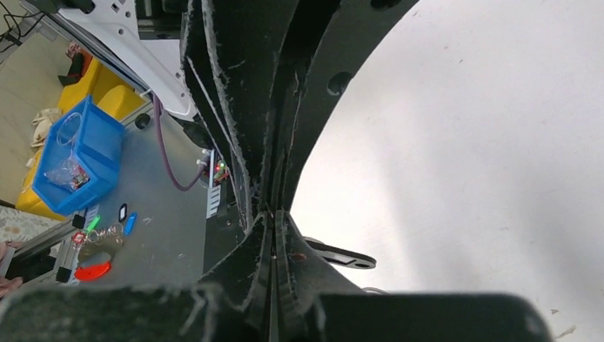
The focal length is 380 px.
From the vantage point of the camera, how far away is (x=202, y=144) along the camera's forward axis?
58.8 cm

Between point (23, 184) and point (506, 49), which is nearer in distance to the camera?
point (506, 49)

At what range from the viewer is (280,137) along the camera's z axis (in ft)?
0.432

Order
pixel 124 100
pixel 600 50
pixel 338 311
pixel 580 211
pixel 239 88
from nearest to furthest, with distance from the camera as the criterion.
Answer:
pixel 338 311 < pixel 239 88 < pixel 580 211 < pixel 600 50 < pixel 124 100

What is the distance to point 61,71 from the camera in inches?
118.20

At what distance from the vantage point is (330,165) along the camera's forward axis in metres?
0.514

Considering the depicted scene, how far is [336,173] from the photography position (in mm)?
502

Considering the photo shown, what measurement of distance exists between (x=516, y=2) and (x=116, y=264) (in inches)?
29.18

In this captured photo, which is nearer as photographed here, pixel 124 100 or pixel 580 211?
pixel 580 211

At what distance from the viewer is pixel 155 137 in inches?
32.25

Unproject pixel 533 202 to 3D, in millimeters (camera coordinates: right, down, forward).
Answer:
(215, 29, 360)

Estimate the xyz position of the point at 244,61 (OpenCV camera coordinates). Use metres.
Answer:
(-0.016, -0.030, 0.102)

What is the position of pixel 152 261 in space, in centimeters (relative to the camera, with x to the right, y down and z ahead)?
(-25.1, 15.2, 61.3)

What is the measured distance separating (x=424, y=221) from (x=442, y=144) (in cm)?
9.7

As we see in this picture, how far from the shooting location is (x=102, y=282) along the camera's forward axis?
0.660 meters

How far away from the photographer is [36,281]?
77.5 centimetres

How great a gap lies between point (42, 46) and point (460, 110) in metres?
3.485

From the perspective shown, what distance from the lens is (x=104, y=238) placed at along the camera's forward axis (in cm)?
72.7

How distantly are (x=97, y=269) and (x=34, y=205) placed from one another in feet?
6.824

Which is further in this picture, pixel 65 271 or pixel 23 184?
pixel 23 184

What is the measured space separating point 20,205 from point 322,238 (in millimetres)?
2568

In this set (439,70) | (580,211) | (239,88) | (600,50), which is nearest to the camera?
(239,88)

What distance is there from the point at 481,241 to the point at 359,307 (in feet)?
1.236
